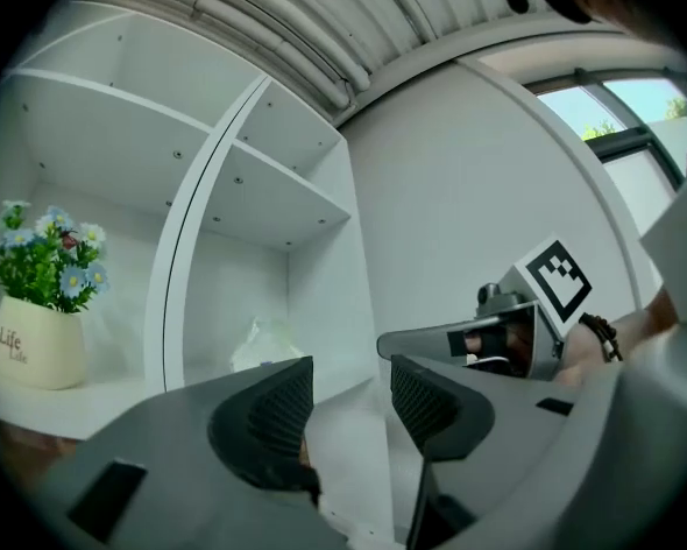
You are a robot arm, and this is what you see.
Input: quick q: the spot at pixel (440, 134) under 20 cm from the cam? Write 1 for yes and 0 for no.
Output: 0
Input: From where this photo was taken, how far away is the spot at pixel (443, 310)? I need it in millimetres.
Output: 502 mm
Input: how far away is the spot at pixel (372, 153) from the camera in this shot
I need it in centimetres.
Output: 85.1 cm
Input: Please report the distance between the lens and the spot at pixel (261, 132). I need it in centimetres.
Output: 40.4 cm
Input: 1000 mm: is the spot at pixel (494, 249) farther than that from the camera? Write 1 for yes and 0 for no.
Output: 0
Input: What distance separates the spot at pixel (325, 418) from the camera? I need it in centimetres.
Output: 34.3 cm
